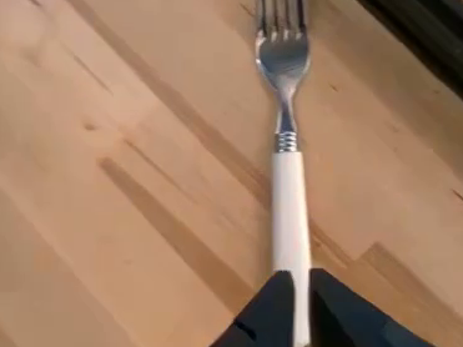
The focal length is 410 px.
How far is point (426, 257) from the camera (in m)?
0.178
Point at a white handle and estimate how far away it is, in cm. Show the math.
Location: (291, 221)
Edges: (273, 250), (309, 249)
Span in the image = √((309 - 273)² + (250 - 249)²) = 36 px
True span ≈ 1.6 cm
Depth = focal length · true span / span in the image = 410 · 1.6 / 36 = 18.2 cm
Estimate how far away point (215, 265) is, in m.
0.188
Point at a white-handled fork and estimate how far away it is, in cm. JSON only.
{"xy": [282, 38], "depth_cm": 18.6}
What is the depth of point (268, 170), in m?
0.187
